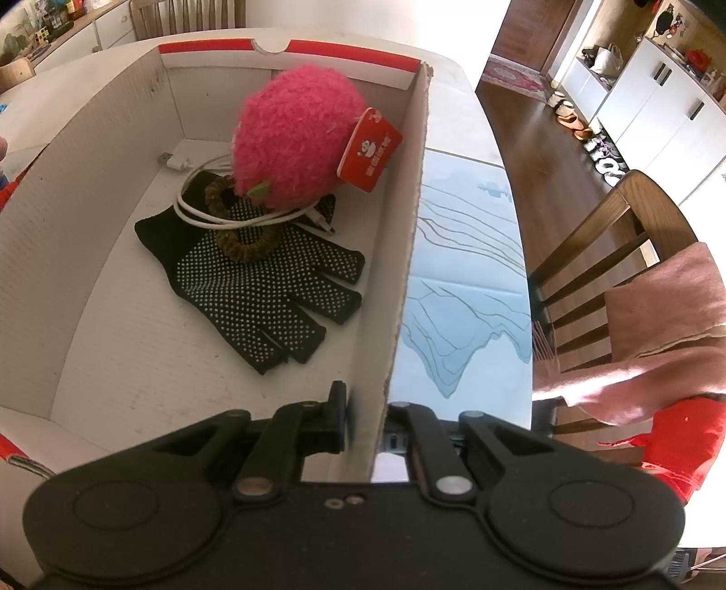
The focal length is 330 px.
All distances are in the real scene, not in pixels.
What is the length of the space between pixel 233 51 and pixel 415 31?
1.081 m

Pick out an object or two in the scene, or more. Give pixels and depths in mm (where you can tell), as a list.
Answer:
- brown hair ring (245, 248)
- pink fluffy toy (295, 141): 161 mm
- red tag (370, 157): 188 mm
- black dotted glove (268, 286): 206 mm
- coiled white cable (236, 224)

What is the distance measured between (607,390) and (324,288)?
455 millimetres

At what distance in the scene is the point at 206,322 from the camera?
0.198 metres

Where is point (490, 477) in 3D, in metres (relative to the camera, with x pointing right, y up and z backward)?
(0.030, -0.036, -0.064)

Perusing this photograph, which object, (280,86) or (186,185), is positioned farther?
(186,185)

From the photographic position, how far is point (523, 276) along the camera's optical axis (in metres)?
0.250

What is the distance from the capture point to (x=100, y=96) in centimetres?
14.1

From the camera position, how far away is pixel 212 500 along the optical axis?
0.050 m

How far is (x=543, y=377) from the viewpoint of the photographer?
20.30 inches

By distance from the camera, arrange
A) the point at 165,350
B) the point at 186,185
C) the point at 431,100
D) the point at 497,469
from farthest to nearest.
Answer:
the point at 431,100 → the point at 186,185 → the point at 165,350 → the point at 497,469

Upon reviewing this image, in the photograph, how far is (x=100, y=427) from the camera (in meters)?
0.162

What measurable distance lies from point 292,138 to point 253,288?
9.3 centimetres

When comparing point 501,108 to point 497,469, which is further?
point 501,108

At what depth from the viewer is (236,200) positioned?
9.08 inches

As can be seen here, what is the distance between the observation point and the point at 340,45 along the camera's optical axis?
17.8 centimetres

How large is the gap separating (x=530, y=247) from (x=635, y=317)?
3.077ft

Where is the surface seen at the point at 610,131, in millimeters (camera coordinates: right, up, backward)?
(1682, 1187, -1523)
